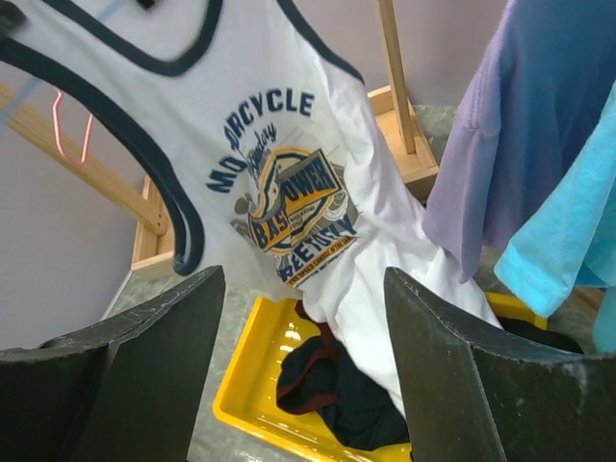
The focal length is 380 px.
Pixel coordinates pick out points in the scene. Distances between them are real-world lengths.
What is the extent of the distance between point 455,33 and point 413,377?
639mm

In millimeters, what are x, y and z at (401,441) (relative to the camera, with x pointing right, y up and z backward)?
(104, -255, -450)

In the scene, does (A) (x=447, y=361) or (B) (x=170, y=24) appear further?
(B) (x=170, y=24)

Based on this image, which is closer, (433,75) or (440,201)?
(440,201)

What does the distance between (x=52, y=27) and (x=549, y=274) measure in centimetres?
35.9

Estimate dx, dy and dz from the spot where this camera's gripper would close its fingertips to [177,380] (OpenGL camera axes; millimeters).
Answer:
(-32, -22, 49)

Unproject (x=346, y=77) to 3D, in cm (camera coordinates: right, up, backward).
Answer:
(3.2, 15.7, -39.0)

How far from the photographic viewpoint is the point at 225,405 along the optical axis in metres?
0.50

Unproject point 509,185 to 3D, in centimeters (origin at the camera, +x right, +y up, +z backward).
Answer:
(16.2, 3.6, -31.4)

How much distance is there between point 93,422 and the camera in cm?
6.5

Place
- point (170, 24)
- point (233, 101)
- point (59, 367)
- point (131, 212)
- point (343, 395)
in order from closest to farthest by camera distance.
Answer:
point (59, 367), point (170, 24), point (233, 101), point (343, 395), point (131, 212)

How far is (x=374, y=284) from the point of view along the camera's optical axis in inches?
18.38

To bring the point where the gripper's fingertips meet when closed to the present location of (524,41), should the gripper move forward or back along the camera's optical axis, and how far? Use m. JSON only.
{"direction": "forward", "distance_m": 0.087}

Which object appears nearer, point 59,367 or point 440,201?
point 59,367

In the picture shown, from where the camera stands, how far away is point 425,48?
0.64 metres

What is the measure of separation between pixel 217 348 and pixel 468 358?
1.978ft

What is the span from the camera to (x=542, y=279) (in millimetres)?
234

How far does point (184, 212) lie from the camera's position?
362 mm

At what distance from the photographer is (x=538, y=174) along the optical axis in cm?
33.2

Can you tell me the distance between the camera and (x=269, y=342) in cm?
57.4

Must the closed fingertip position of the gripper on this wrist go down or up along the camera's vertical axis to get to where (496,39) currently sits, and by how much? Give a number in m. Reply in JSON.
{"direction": "up", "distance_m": 0.133}

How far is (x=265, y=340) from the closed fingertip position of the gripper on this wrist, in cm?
44.9

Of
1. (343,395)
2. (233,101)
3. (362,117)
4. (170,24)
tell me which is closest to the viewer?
(170,24)

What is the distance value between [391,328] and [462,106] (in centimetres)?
19.5

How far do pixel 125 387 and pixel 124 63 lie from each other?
0.29m

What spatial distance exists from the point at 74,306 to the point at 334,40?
70.2cm

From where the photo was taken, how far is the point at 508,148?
28.6 centimetres
